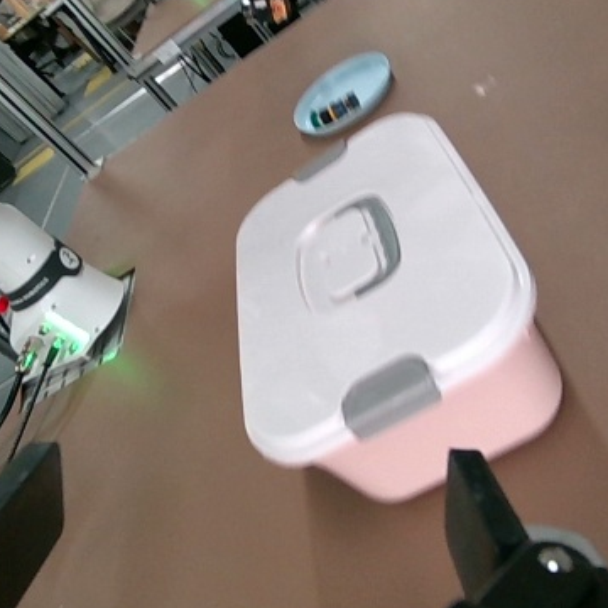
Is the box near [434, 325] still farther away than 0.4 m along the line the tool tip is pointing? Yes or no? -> No
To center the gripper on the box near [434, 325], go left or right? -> right
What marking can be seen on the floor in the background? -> There are yellow stripes on the grey floor.
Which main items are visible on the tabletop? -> A lidded container, a plate with a small cylindrical object, and a robot base.
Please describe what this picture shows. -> The picture shows a pink container with a white lid and grey clasps on a brown table, with a small light-blue plate behind it, part of a white robot to the left, and dark gripper fingers at the lower edge.
